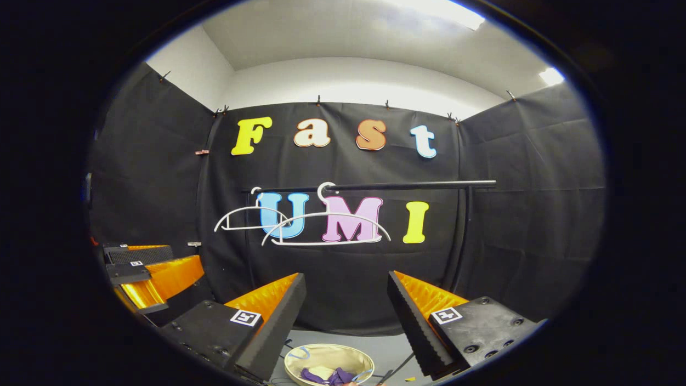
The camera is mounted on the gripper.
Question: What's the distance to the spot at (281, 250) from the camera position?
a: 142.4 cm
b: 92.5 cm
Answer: b

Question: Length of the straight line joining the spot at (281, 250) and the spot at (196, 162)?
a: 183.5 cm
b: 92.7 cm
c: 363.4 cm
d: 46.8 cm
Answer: b

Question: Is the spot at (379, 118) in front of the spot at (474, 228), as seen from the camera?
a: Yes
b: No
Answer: b

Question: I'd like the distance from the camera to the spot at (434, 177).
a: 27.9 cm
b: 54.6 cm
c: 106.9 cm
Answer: c

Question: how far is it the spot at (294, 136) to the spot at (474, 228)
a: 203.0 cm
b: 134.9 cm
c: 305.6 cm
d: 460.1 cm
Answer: b

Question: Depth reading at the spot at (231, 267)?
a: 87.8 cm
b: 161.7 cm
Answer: a

